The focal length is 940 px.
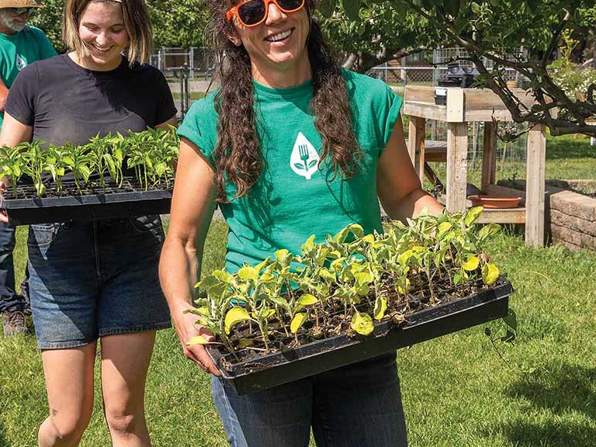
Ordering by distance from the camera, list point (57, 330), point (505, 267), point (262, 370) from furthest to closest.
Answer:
point (505, 267)
point (57, 330)
point (262, 370)

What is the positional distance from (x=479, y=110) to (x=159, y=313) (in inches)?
193

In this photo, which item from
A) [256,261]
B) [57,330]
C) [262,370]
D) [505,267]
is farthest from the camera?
[505,267]

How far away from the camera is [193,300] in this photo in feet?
7.74

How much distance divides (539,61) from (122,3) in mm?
1568

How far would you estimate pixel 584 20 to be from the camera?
13.4 feet

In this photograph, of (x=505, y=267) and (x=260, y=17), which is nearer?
(x=260, y=17)

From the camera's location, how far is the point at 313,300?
6.75ft

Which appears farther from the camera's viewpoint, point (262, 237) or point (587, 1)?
point (587, 1)

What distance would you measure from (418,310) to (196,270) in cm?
62

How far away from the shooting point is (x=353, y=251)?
7.43ft

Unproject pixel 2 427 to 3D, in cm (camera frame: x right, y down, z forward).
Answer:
(-144, 100, 461)

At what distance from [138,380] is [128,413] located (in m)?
0.11

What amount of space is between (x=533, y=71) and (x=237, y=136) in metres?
1.55

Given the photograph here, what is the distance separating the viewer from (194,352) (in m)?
2.13

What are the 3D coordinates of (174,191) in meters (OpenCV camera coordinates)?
(-0.32, -0.08, 2.43)

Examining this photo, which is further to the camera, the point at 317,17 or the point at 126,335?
the point at 126,335

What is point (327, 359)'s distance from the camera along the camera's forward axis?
2.07 m

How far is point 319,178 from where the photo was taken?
7.80 ft

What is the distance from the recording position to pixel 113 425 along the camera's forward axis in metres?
3.21

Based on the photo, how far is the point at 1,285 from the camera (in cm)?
584

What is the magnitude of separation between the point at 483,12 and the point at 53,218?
180cm

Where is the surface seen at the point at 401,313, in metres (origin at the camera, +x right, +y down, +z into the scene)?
(0.23, 0.20, 2.12)
